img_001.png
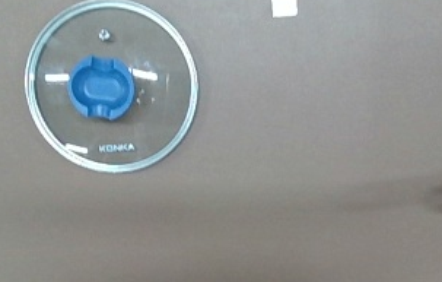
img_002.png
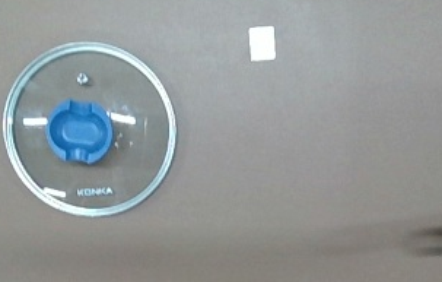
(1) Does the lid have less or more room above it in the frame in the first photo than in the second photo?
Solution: Less.
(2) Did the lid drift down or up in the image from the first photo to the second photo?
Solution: Down.
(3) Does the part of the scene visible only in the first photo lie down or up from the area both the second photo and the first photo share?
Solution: Down.
